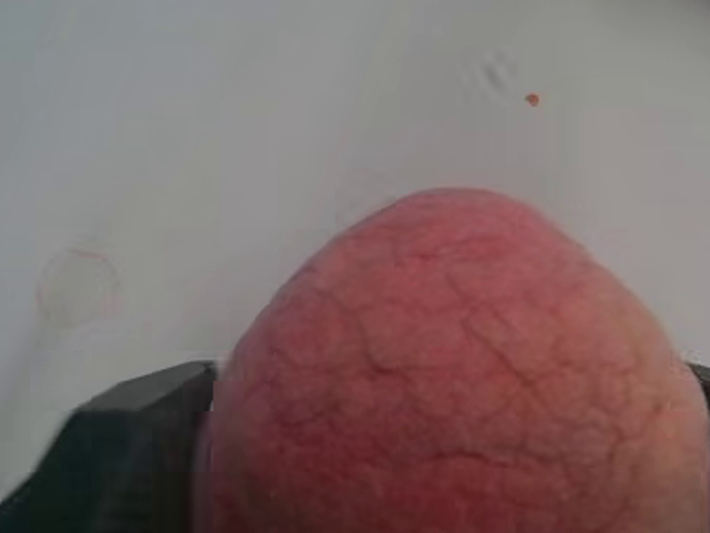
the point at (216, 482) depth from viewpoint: 3.0 inches
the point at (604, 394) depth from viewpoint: 2.7 inches
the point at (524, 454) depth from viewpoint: 2.5 inches
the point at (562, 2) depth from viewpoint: 6.7 inches
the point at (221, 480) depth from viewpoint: 2.9 inches
